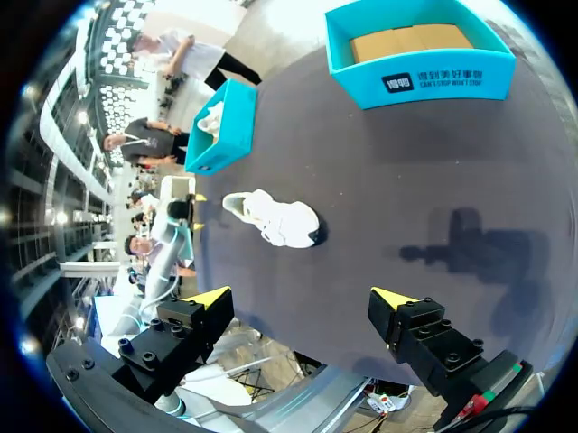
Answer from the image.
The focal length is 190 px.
Compare the depth of the box @ (208, 158) and the shoe @ (287, 225); which is closer to the camera? -> The shoe
Could you tell me the width of the shoe @ (287, 225)? Round it. Spell it out. -> Nine centimetres
